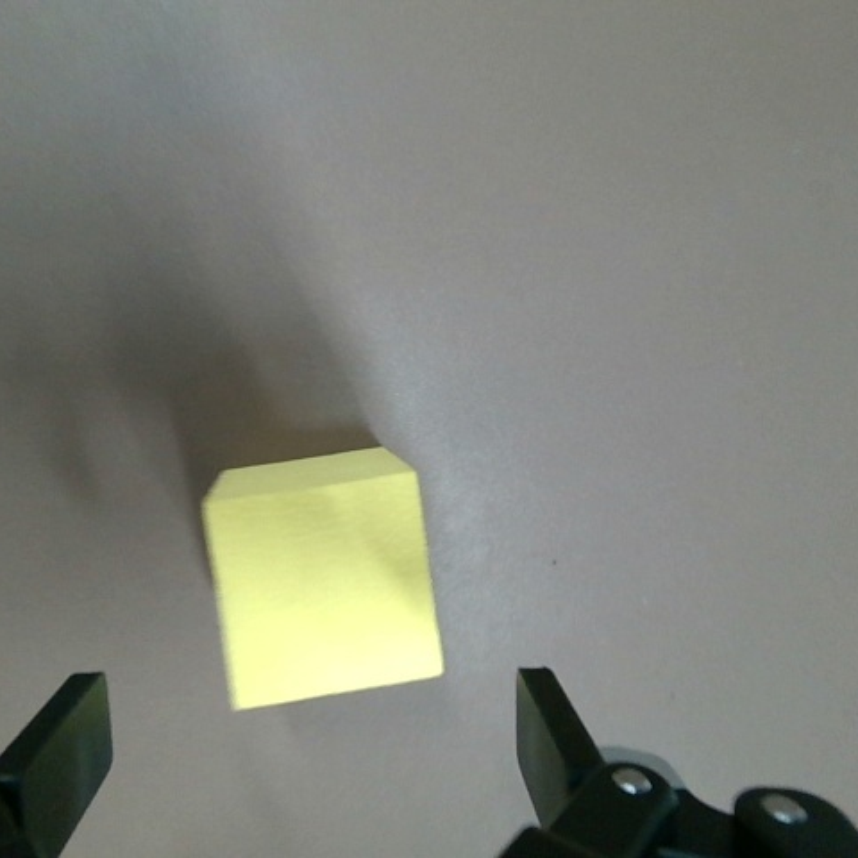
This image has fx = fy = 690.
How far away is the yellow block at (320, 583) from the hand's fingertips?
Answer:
I estimate 1.4 inches.
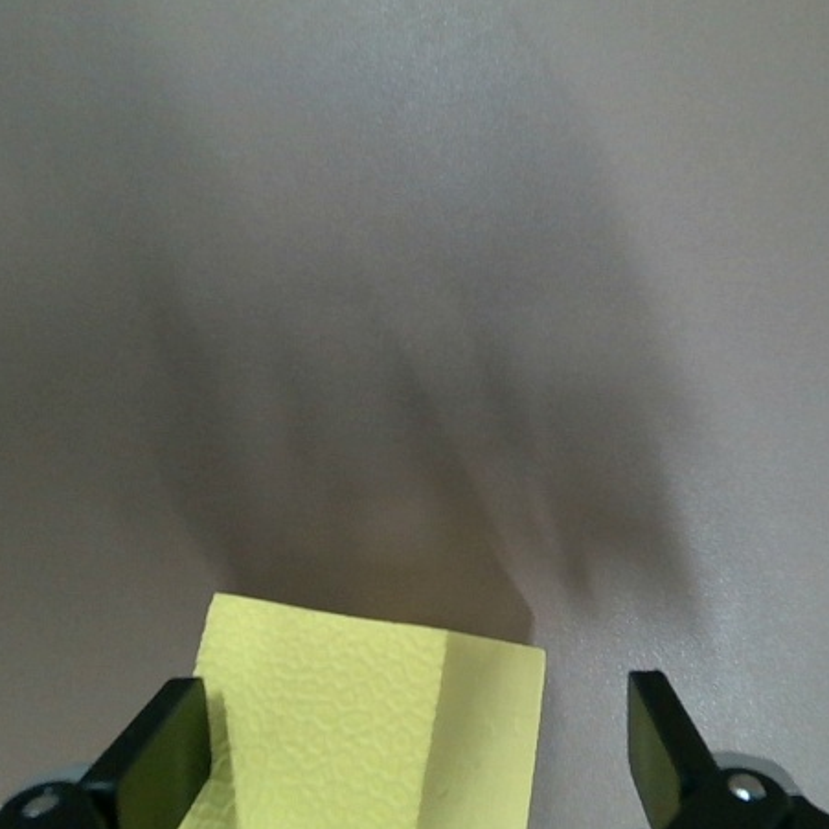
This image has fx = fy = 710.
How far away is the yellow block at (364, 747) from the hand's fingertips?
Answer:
I estimate 0.9 inches.
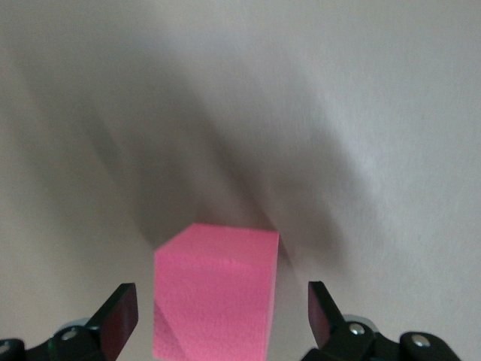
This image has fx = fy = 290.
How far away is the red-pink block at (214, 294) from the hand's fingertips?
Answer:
I estimate 1.1 inches.
